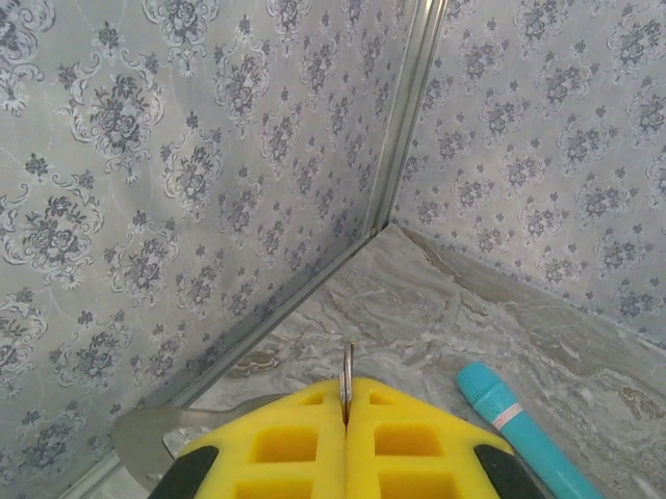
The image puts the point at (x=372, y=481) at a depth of 5.6 cm.
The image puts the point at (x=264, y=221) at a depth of 47.5 cm.
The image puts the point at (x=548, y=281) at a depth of 66.8 cm.
